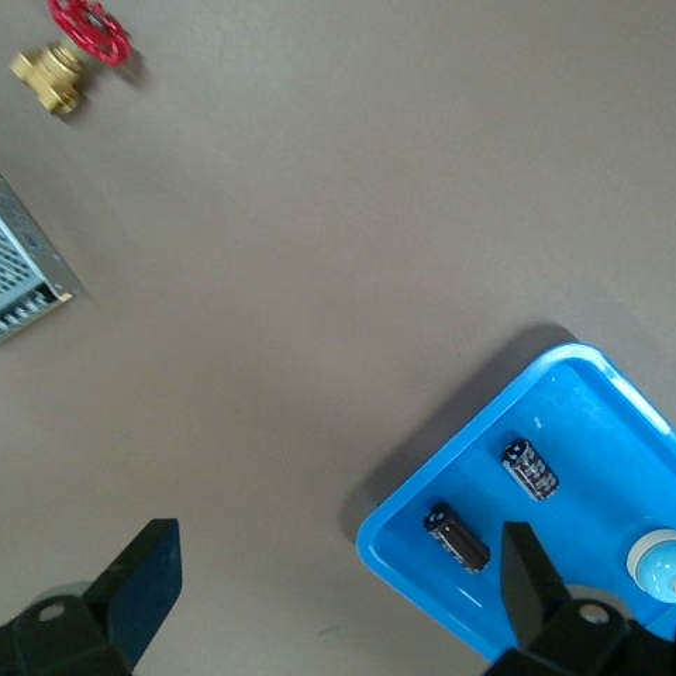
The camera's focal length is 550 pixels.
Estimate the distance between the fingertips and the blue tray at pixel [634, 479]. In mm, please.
Around 413 mm.

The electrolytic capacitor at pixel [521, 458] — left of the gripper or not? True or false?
False.

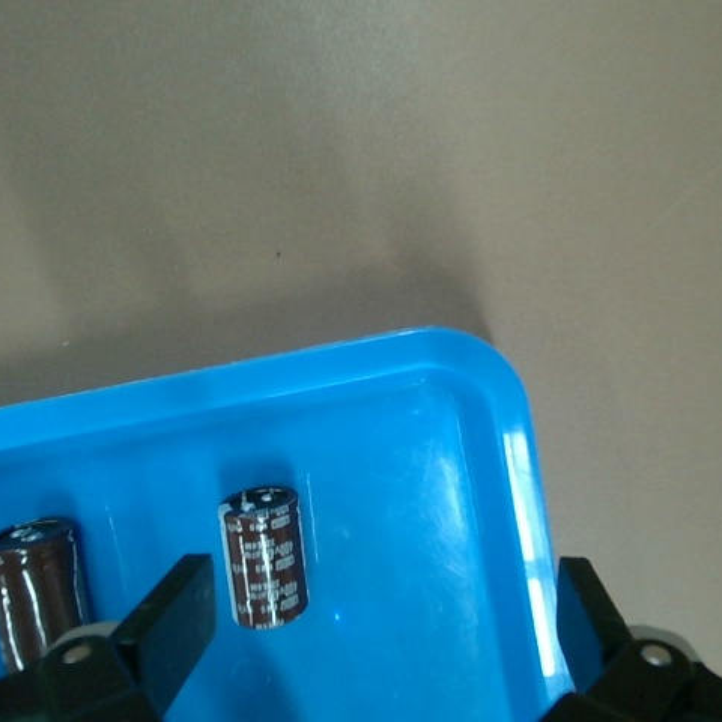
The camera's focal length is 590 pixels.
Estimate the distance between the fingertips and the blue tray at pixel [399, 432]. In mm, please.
Around 82 mm.

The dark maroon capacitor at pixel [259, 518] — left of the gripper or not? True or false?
True.

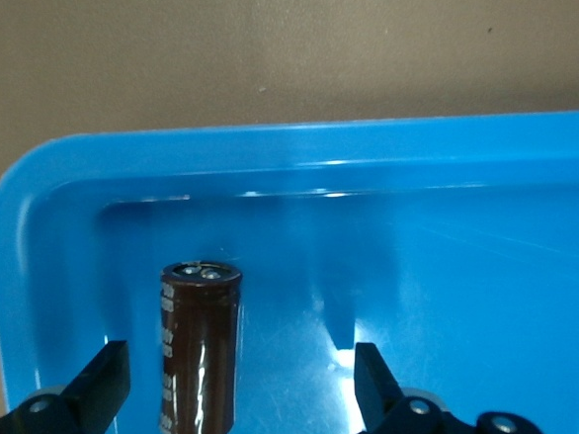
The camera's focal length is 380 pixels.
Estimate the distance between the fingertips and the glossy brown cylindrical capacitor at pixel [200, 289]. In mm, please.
Around 53 mm.

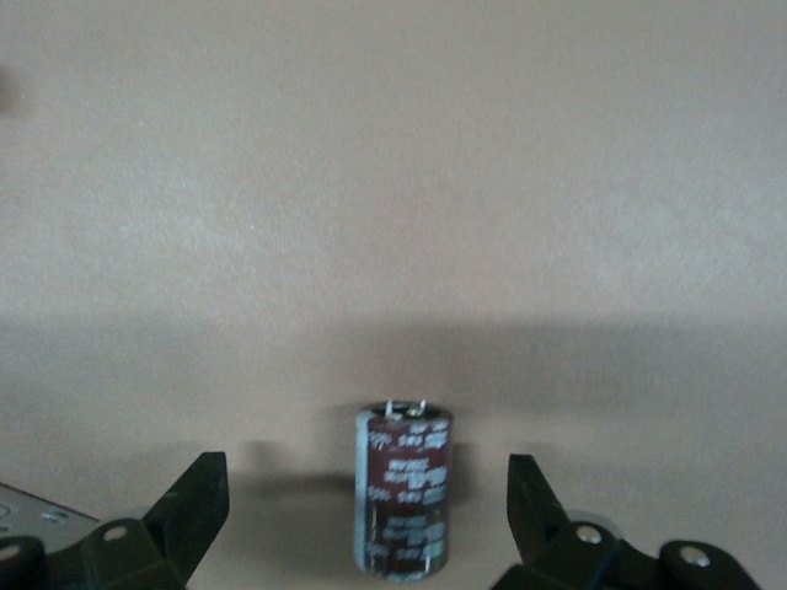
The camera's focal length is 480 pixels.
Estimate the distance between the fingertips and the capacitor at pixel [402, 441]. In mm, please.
Around 38 mm.

